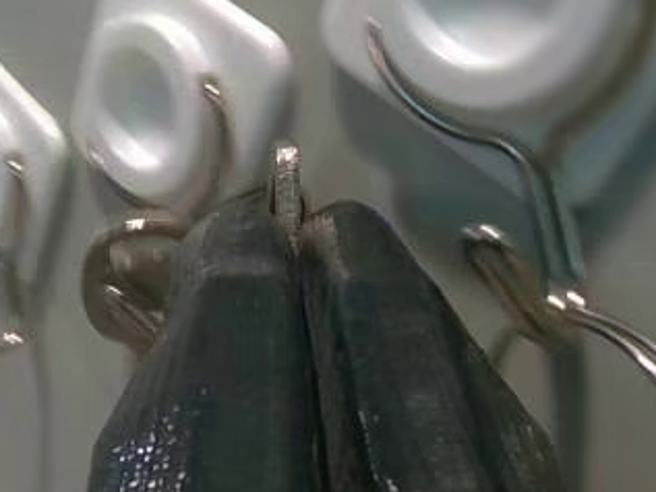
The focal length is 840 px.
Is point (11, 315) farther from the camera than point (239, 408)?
yes
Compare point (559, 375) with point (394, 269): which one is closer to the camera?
point (394, 269)
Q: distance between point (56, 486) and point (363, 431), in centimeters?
17.0 cm
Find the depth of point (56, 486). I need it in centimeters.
21.1 cm
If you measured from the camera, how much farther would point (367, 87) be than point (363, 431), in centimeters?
5.3 cm
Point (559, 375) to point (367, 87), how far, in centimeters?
4.5 cm
